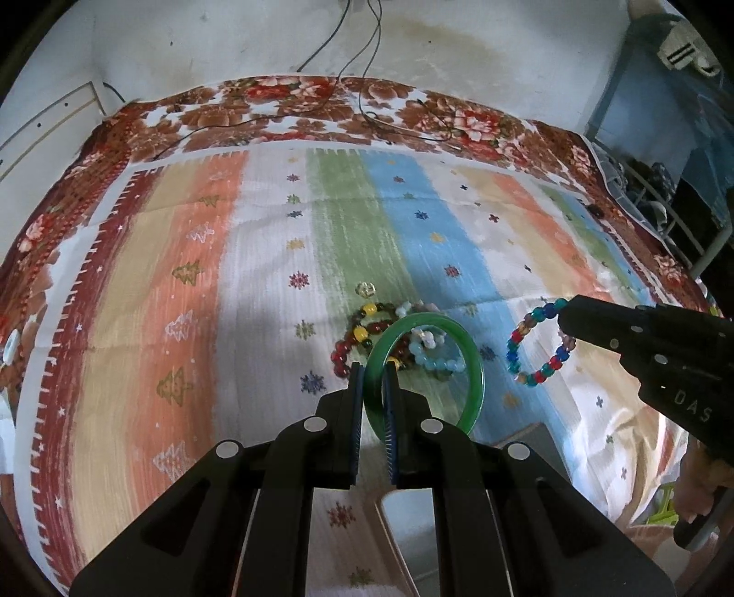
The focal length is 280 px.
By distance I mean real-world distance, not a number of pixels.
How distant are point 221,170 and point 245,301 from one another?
303mm

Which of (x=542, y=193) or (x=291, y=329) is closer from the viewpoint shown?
(x=291, y=329)

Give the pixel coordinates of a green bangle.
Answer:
[472,367]

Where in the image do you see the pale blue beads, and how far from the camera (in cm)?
(437, 363), 26.3 cm

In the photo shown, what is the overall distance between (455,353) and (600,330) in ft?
0.601

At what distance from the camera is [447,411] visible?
243 millimetres

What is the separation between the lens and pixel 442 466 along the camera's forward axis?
6.2 centimetres

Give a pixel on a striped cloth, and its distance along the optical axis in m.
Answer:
[183,275], 0.270 m

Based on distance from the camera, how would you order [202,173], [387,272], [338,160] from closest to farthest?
[387,272] < [202,173] < [338,160]

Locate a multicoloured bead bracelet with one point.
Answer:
(514, 344)

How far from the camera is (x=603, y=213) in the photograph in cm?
70.4

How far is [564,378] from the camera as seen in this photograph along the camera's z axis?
11.09 inches

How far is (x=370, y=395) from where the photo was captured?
0.111m

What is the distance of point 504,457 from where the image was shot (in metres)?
0.062

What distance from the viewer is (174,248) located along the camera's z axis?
0.954 feet

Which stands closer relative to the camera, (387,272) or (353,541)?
(353,541)

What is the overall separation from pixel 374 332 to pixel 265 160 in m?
0.389

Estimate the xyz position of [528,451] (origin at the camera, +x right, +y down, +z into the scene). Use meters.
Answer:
(0.044, 0.041, 0.062)

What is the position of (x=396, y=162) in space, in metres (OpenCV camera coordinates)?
(0.050, -0.283, 0.519)

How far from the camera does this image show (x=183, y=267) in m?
0.277

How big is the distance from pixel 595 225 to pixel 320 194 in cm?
77.8
